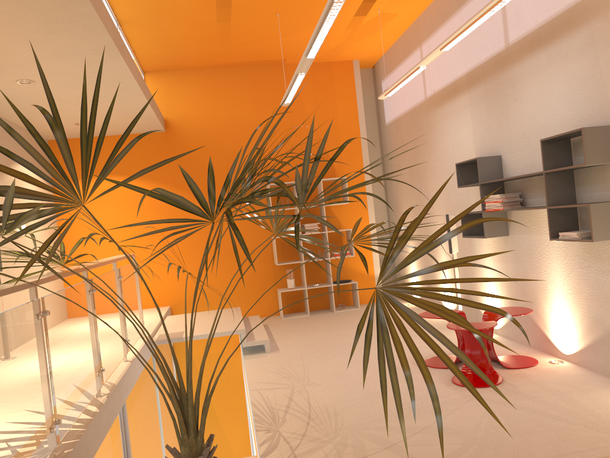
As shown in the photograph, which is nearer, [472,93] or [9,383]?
[9,383]

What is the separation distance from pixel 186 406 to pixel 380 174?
22.1 feet

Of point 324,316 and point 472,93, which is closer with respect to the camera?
point 472,93

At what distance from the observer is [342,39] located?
7.30 m

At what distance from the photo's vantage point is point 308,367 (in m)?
5.08

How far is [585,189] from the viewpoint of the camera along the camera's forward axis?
4.02 m

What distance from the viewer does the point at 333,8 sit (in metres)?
3.55

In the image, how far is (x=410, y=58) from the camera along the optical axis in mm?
7172

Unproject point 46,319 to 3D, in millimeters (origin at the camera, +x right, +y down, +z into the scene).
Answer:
(-1301, 454, 2656)

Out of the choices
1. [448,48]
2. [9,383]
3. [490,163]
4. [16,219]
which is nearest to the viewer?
[16,219]

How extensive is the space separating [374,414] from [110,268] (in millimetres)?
5309

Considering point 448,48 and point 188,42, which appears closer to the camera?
point 448,48

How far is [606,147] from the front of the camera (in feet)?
12.0

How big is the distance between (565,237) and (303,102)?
16.8 ft

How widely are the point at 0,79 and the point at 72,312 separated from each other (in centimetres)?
281

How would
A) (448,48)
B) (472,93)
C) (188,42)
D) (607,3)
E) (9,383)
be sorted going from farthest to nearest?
1. (188,42)
2. (472,93)
3. (448,48)
4. (607,3)
5. (9,383)

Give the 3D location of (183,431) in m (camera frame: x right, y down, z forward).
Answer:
(-0.62, 1.03, 2.70)

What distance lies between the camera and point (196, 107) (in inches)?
314

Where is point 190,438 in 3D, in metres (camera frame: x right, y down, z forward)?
(-0.59, 1.08, 2.72)

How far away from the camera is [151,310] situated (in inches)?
298

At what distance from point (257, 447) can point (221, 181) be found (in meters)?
4.84

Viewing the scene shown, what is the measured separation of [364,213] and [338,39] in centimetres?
265

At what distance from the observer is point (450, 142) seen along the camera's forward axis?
20.4ft
